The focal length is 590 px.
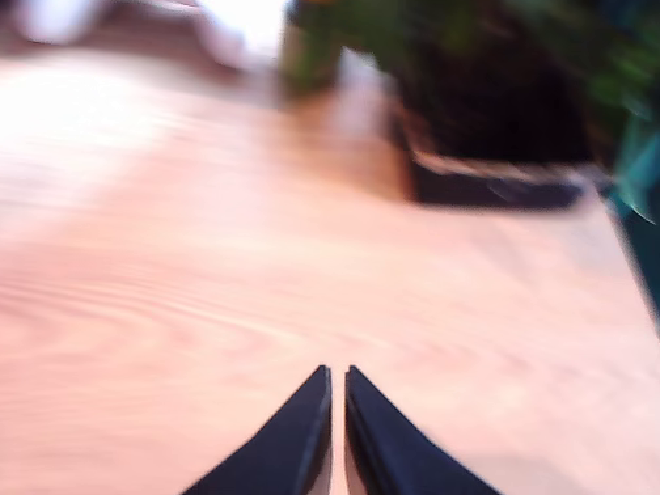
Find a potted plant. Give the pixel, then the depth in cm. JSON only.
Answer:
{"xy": [516, 85], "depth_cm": 38.6}

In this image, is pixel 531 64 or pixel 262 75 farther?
pixel 262 75

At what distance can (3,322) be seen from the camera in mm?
291

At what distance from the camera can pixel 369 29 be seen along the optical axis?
0.302 meters

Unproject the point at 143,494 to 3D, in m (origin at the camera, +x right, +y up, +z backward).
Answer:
(-0.079, -0.105, -0.251)

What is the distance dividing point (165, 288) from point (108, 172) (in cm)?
9.4

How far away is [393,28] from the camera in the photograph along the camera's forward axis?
303 millimetres

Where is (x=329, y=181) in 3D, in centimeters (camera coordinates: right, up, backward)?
(0.0, 4.3, -38.5)

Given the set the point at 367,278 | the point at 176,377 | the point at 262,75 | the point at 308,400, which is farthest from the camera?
the point at 262,75

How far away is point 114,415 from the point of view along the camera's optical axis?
0.271 meters

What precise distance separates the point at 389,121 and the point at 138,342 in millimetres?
239

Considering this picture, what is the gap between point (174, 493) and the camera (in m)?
0.254

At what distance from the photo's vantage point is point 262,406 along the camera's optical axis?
284 mm

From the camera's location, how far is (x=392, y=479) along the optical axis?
8.3 centimetres

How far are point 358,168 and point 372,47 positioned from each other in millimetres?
101

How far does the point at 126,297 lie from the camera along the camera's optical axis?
309 millimetres

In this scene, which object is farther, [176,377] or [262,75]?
[262,75]

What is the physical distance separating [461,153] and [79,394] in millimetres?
265
